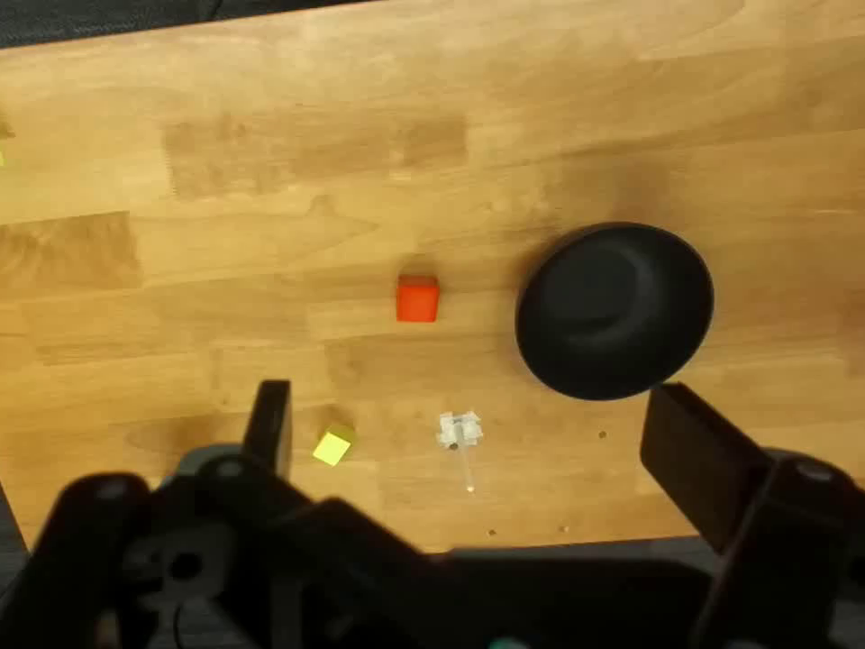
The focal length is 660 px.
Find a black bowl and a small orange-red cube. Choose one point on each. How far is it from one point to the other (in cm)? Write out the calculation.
Black bowl: at (613, 316), depth ≈ 64.9 cm
Small orange-red cube: at (416, 300), depth ≈ 61.8 cm
Offset across the image ≈ 19.7 cm
Depth offset = 64.9 - 61.8 = 3.1 cm
Straight-line distance = sqrt(offset across the image^2 + depth offset^2) = sqrt(19.7^2 + 3.1^2) = 19.9 cm
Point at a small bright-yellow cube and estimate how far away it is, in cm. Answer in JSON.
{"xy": [332, 447], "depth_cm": 69.9}
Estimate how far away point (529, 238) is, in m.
0.62
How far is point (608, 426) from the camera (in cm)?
70.7
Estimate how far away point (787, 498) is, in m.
0.10
